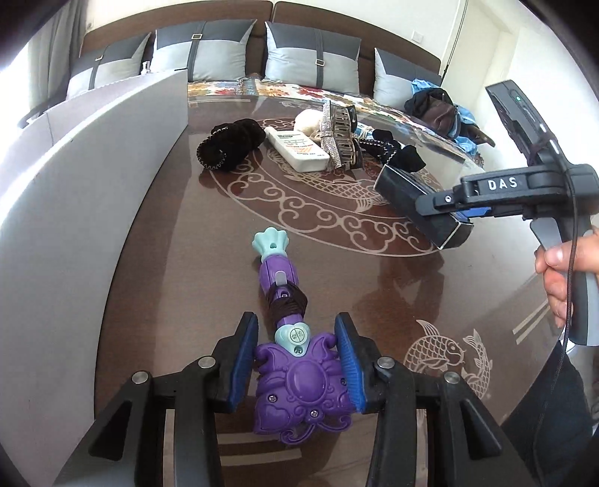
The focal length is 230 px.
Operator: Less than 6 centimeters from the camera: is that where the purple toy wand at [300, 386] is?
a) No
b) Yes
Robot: a
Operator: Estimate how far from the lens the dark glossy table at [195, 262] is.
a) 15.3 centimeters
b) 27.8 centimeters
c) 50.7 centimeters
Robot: a
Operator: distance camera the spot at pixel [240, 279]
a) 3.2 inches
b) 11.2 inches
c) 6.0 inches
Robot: c
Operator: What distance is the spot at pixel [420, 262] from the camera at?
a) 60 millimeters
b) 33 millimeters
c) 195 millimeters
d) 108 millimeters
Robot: c
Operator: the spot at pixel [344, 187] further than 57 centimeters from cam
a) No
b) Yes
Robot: a
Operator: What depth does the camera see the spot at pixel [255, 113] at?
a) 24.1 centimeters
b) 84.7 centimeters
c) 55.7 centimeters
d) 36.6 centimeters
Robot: d
